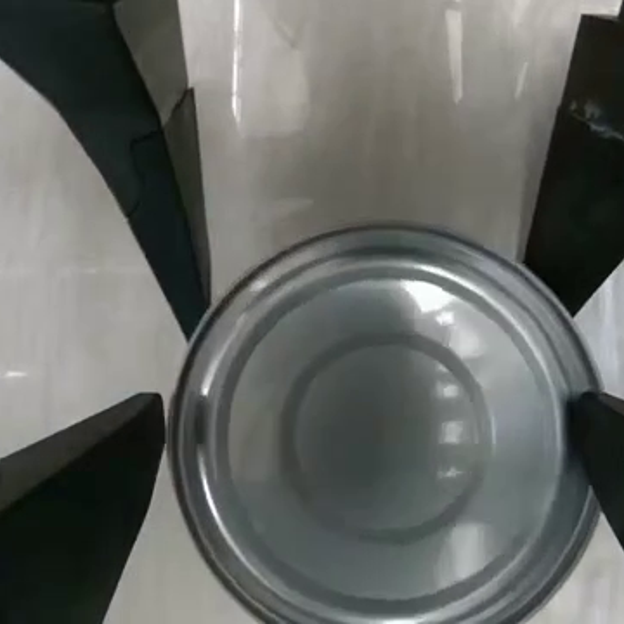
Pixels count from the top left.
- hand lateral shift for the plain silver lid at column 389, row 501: Right by 0.2 cm
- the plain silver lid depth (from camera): 10.2 cm
